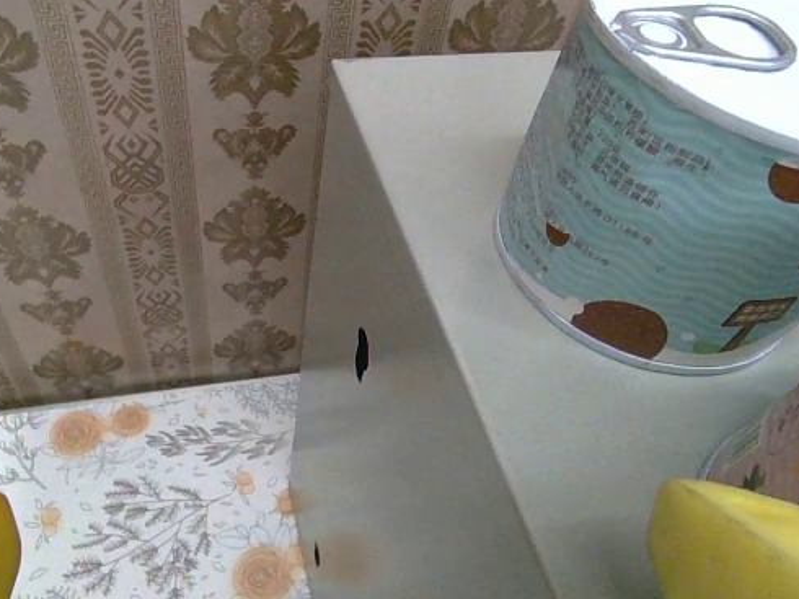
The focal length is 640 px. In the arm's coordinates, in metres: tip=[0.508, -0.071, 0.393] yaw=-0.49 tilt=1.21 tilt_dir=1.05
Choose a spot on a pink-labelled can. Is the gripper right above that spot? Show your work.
Pink-labelled can: at (780, 457)
Spot straight below the gripper: (322, 571)
Offset right in the image: about 0.069 m
Offset up in the image: about 0.009 m
Image right, in the arm's axes = (cos(yaw), sin(yaw)) = (cos(-0.49), sin(-0.49)) = (0.882, -0.471)
Image up, in the arm's axes = (-sin(yaw), cos(yaw)) = (0.471, 0.882)
Move = offset right * image right + offset up * image up = 0.069 * (0.882, -0.471) + 0.009 * (0.471, 0.882) = (0.065, -0.025) m
New position = tip + move = (0.508, -0.071) + (0.065, -0.025) = (0.573, -0.096) m
Length of the move = sqrt(0.065^2 + (-0.025)^2) = 0.070 m
Lined up (within 0.02 m)? 0.070 >= 0.02, so no
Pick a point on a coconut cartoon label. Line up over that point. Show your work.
Coconut cartoon label: at (664, 224)
Spot straight below the gripper: (322, 571)
Offset right in the image: about 0.061 m
Offset up in the image: about 0.049 m
Image right, in the arm's axes = (cos(yaw), sin(yaw)) = (cos(-0.49), sin(-0.49)) = (0.882, -0.471)
Image up, in the arm's axes = (-sin(yaw), cos(yaw)) = (0.471, 0.882)
Move = offset right * image right + offset up * image up = 0.061 * (0.882, -0.471) + 0.049 * (0.471, 0.882) = (0.077, 0.014) m
New position = tip + move = (0.508, -0.071) + (0.077, 0.014) = (0.585, -0.057) m
Length of the move = sqrt(0.077^2 + 0.014^2) = 0.078 m
Lined up to begin with (within 0.02 m)? 0.078 >= 0.02, so no
